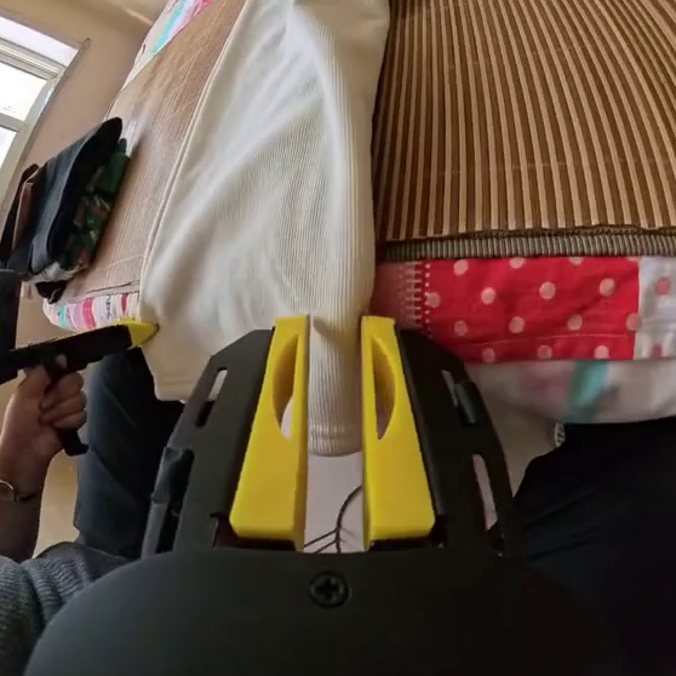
**What's the range from the camera to point column 510, row 215 (inches)? Answer in JSON.**
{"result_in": 5.9}

**What's the range from the camera to point column 97, row 113 (inches)? Answer in JSON.**
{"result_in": 46.8}

**What's the range from the camera to point column 522, row 68 (inches)? Answer in JSON.**
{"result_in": 6.1}

**What's the range from the camera to point column 516, row 76 (inches)? Answer in JSON.**
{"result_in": 6.1}

**What's the range from the camera to point column 139, row 160 (inches)? Answer in JSON.**
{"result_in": 20.4}

**What's the range from the camera to point column 143, row 122 (inches)? Answer in JSON.**
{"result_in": 23.2}

